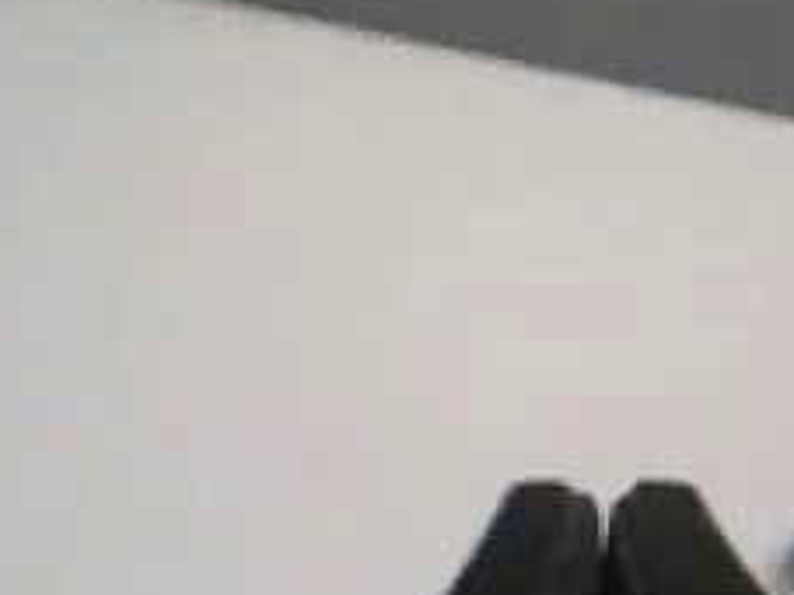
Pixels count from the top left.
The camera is 331 mm above the work surface.
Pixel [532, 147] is 0 mm above the work surface.
